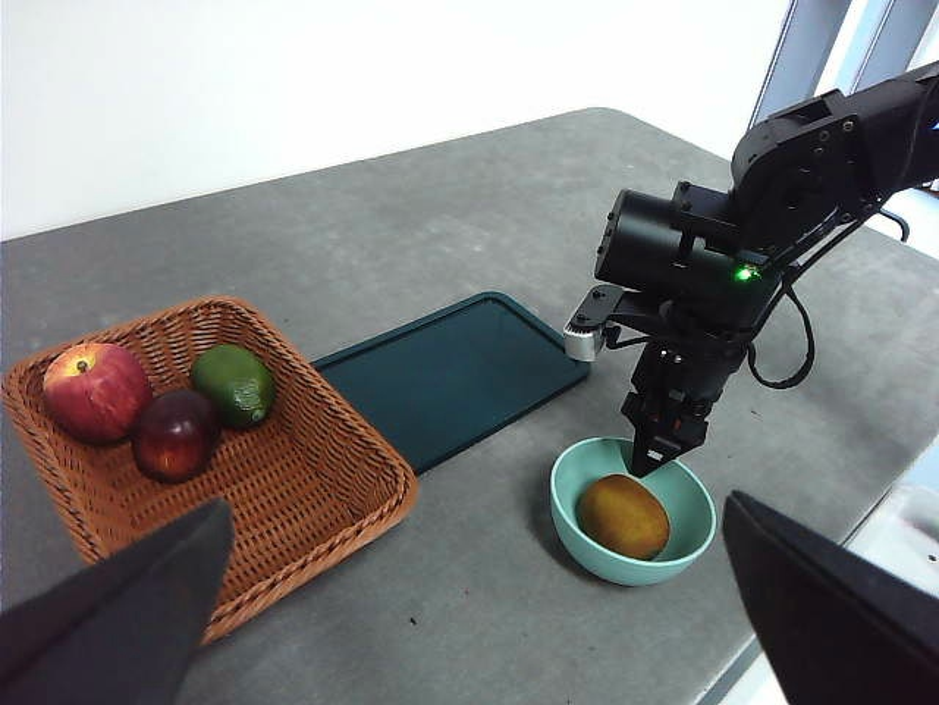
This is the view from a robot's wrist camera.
(1) In which lateral direction, left or right, does the dark purple fruit sit relative to the gripper? Tell me briefly.
Solution: Going by the photo, left.
